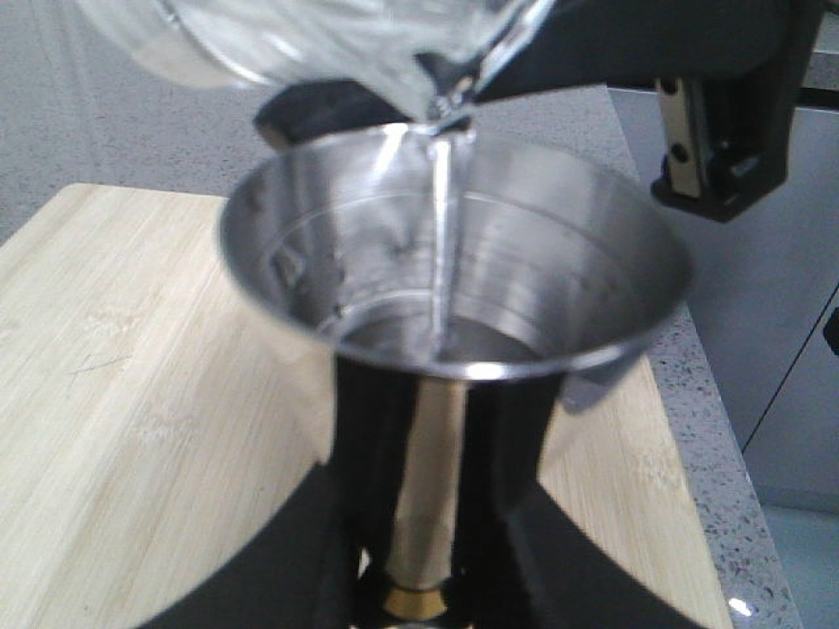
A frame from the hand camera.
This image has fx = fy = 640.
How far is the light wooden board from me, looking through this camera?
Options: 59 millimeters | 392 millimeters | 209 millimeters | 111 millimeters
209 millimeters
